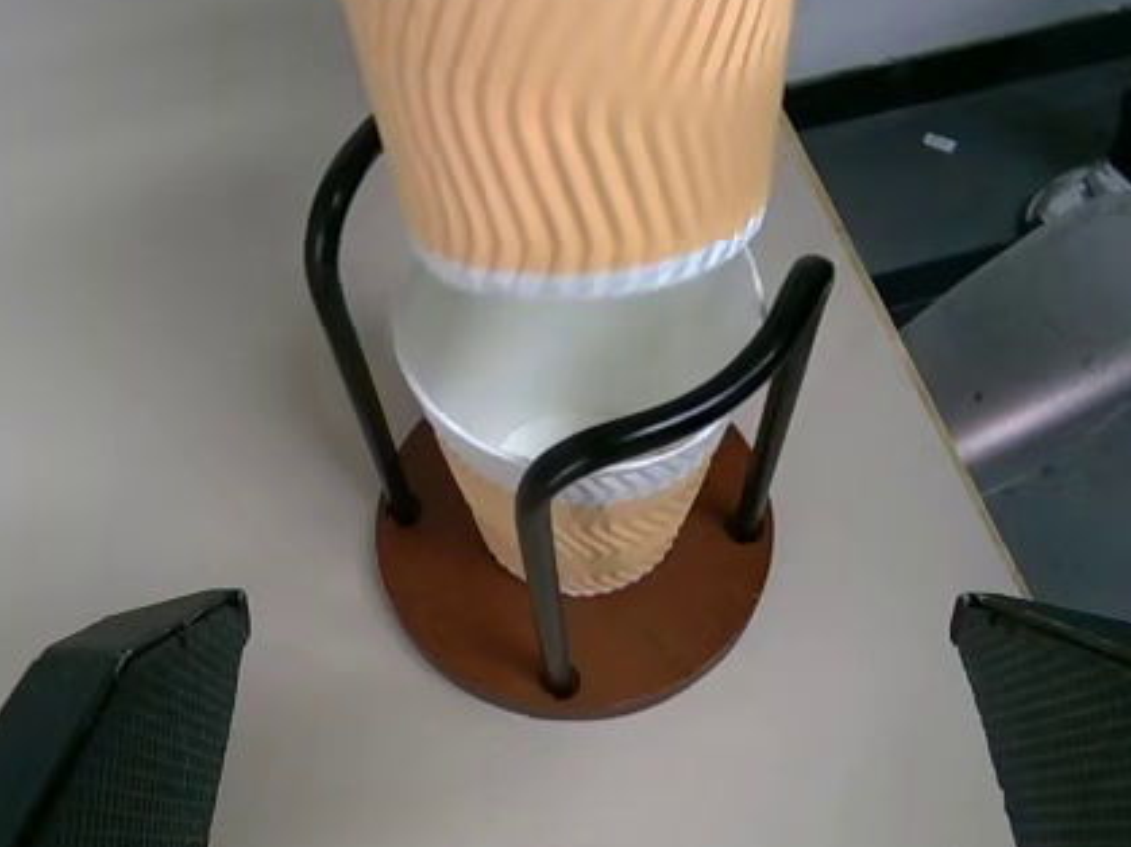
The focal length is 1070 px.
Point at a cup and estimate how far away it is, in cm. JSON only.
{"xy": [573, 55], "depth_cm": 12.5}
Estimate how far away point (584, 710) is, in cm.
26.8
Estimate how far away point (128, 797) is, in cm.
7.5
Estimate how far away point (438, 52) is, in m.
0.129
